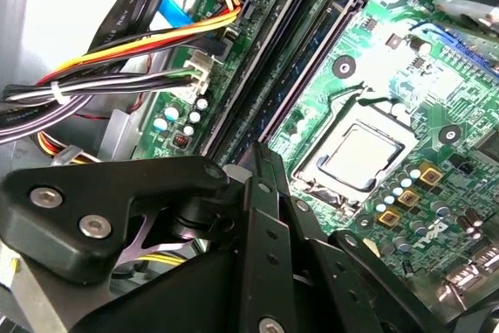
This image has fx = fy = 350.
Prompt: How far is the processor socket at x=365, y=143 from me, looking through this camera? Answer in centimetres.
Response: ~19.8 cm

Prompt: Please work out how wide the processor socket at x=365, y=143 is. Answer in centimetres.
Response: ~6.6 cm

